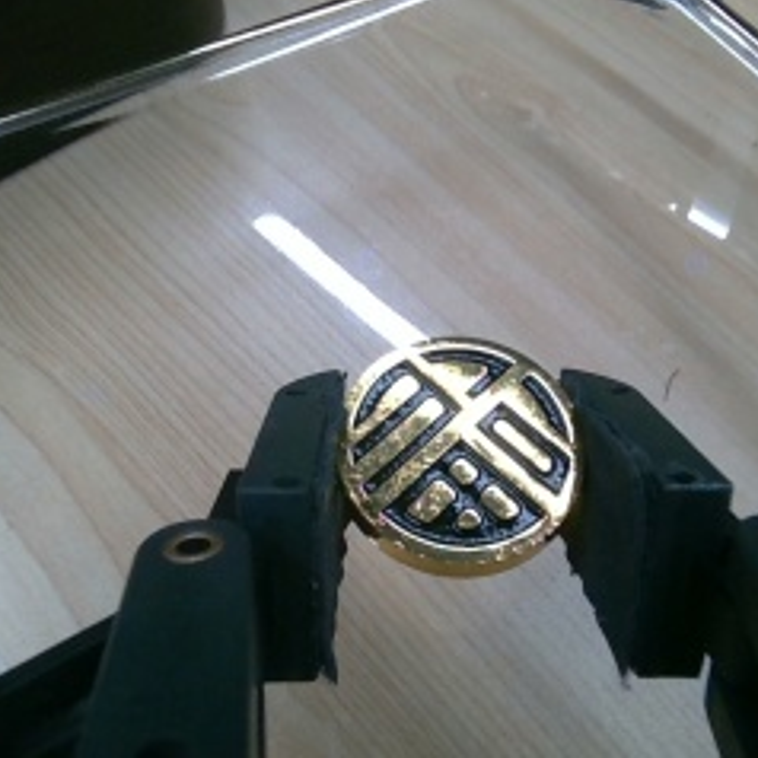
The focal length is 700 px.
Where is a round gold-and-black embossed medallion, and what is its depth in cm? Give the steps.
Location: (460, 460)
Edge pixels: (460, 339), (460, 574)
Span in the image = 574 - 339 = 235 px
Real span ≈ 3.2 cm
Depth = focal length · real span / span in the image = 700 · 3.2 / 235 = 9.5 cm
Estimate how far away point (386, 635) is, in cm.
15.0
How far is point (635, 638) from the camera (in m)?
0.074
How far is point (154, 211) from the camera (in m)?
0.194
